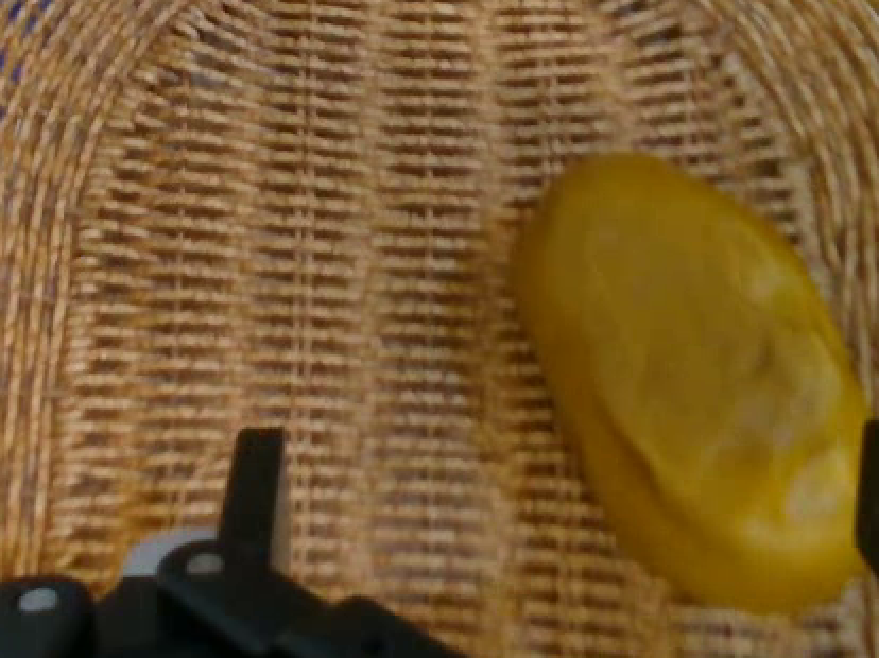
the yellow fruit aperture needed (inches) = 2.0
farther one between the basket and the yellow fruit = basket
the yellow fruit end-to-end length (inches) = 3.6
